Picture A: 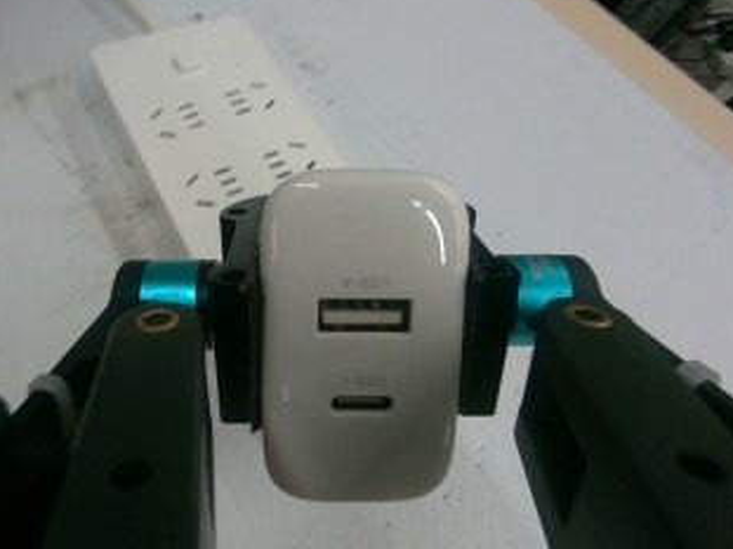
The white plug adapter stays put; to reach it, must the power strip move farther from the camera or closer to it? closer
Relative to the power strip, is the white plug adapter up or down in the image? down
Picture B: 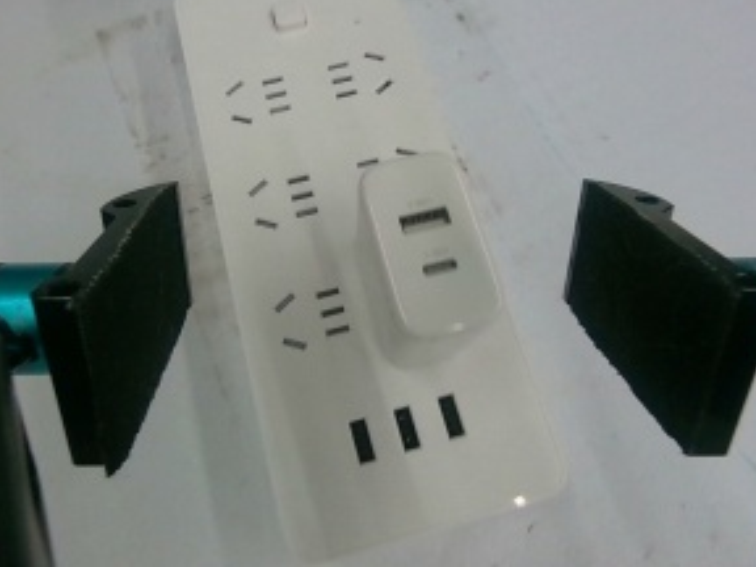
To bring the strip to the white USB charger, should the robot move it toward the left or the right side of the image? right
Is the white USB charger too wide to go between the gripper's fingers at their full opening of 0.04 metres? no
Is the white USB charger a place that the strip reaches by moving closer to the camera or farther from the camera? closer
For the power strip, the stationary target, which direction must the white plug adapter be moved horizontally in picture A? left
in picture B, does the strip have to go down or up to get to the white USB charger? down
